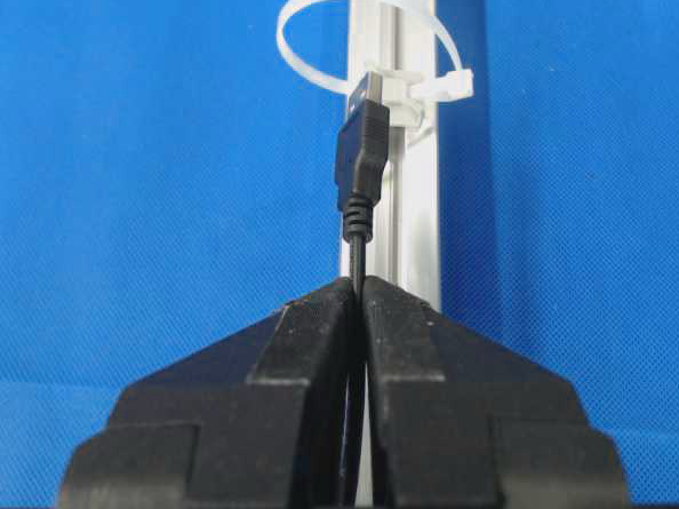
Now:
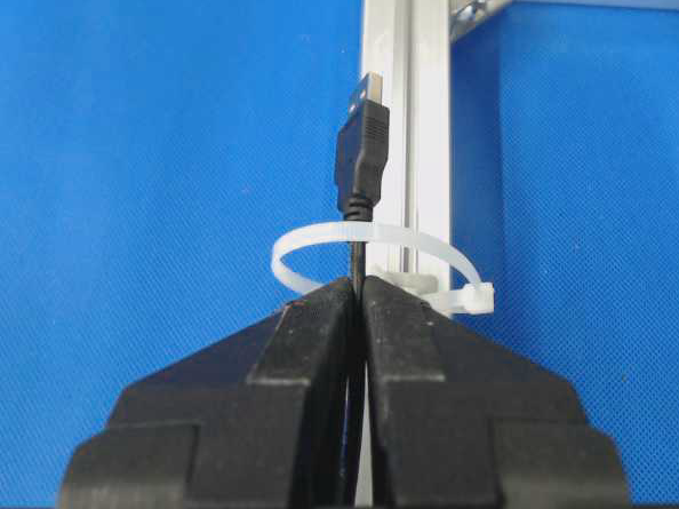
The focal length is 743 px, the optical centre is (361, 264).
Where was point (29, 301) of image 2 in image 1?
[63, 122]
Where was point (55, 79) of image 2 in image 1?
out of view
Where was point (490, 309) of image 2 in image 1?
[470, 91]
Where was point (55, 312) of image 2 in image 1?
[87, 131]
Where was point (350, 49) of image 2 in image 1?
out of view
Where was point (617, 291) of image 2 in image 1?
[587, 105]
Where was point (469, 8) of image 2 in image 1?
out of view
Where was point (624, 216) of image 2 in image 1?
[594, 44]
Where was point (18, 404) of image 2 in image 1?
[58, 204]
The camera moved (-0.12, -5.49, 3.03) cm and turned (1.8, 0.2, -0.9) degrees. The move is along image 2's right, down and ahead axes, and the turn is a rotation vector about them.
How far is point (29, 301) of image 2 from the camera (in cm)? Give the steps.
In image 1: (63, 122)
Lens distortion: small
Without the rotation = (63, 122) rotated by (-1.8, -0.2, 0.9) degrees = (64, 141)
Parallax in y = 141 - 301 = -160 px
Pixels from centre = 141 - 264 = -123 px
Depth = (focal length * move down - pixels from centre * move ahead) / parallax = (743 * (-5.49) - (-123) * 3.03) / (-160) = (-4079.07 - (-372.69)) / (-160) = -3706.38 / (-160) = 23.2 cm
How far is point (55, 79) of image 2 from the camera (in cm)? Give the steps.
In image 1: out of view, so can't triangulate
Depth by eye: about 26.9 cm
